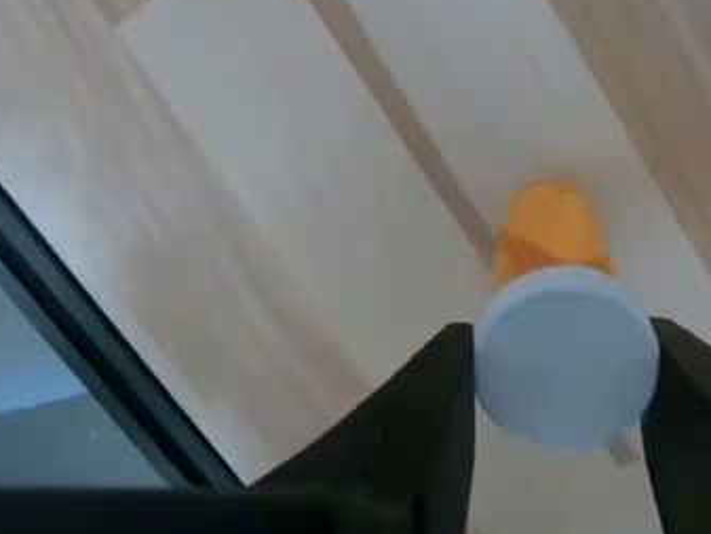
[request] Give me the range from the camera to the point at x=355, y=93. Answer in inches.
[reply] 6.2 in
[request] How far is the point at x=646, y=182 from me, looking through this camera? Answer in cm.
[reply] 14.4 cm
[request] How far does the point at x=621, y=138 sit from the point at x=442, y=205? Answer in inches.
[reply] 1.8 in
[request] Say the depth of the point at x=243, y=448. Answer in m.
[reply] 0.212 m
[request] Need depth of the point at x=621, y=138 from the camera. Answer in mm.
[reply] 142 mm
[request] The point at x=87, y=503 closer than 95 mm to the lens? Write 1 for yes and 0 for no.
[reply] 1
